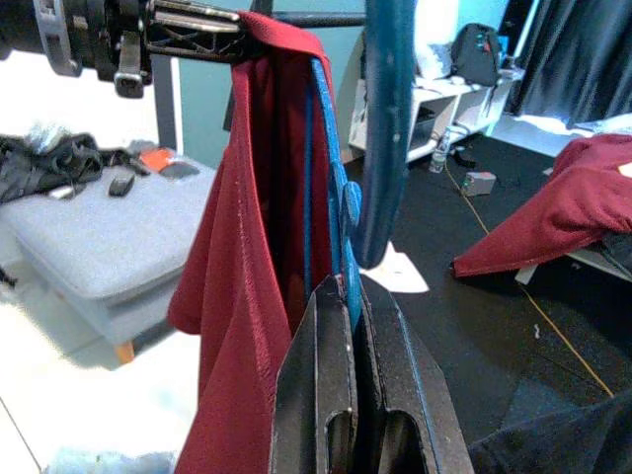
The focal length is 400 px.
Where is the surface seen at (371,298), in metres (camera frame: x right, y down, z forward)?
(0.011, 0.014, 0.082)

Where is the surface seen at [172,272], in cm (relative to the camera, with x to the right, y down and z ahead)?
(-31.5, 8.5, 86.4)

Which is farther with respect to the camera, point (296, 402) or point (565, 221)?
point (565, 221)

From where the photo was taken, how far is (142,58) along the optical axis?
205mm

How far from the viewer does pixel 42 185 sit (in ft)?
3.068

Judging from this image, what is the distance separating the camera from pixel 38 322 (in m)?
1.055

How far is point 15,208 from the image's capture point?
0.900 metres

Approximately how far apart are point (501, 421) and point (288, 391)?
42.74 inches

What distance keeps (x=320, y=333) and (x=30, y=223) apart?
3.348 feet

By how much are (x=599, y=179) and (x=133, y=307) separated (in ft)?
4.190

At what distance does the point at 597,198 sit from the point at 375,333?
128.5cm

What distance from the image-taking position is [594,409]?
291mm

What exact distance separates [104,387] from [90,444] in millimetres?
131

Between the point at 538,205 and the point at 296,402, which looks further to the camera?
the point at 538,205

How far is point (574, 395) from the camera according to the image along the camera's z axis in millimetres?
1039

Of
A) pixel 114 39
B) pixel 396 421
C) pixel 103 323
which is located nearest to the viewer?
pixel 396 421

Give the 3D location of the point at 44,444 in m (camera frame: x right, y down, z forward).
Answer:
(-0.567, 0.440, 0.827)

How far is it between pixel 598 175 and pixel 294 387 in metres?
1.368

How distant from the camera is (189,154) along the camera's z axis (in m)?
1.356

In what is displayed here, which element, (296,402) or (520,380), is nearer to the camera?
(296,402)

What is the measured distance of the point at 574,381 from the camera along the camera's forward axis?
107.4cm

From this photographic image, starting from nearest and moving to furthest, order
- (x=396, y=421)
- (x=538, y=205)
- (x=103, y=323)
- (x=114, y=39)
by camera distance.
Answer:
1. (x=396, y=421)
2. (x=114, y=39)
3. (x=103, y=323)
4. (x=538, y=205)

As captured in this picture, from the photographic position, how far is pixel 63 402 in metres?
0.902
